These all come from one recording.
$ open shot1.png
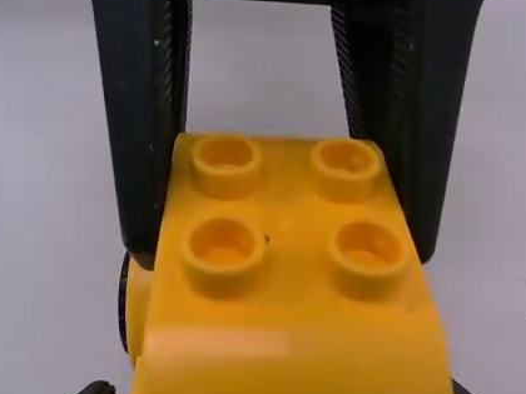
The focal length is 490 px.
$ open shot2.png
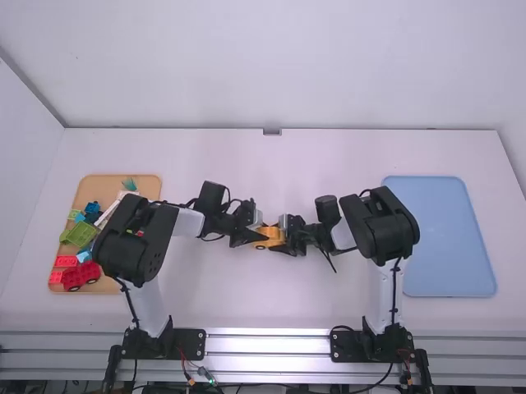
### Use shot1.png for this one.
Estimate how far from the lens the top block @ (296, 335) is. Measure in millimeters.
55

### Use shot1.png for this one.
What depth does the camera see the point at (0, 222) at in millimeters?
151

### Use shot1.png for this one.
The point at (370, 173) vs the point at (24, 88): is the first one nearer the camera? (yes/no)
yes

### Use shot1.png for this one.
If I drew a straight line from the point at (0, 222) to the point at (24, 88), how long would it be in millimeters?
80

